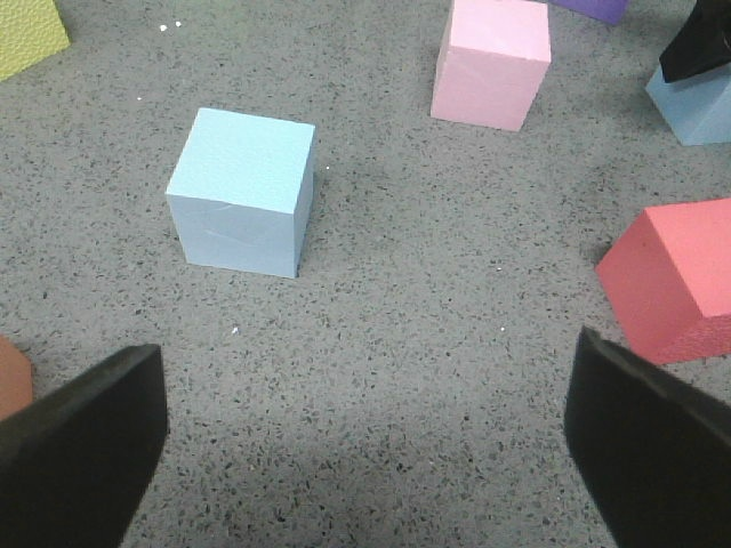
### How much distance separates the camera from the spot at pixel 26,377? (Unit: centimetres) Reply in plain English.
The spot at pixel 26,377 sits about 25.9 cm away.

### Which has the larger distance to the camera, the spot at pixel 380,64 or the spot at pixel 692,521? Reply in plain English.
The farther one is the spot at pixel 380,64.

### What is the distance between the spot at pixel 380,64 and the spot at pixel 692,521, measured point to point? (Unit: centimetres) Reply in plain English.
Around 38.4 cm.

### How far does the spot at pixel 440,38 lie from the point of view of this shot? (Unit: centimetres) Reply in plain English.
It's roughly 43.6 cm from the lens.

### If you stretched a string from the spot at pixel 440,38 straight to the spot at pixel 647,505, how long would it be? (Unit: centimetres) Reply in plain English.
It comes to 41.0 cm.

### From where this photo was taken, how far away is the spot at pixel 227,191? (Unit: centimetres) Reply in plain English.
26.1 cm or so.

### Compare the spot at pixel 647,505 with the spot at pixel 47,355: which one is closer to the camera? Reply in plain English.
The spot at pixel 647,505 is nearer the lens.

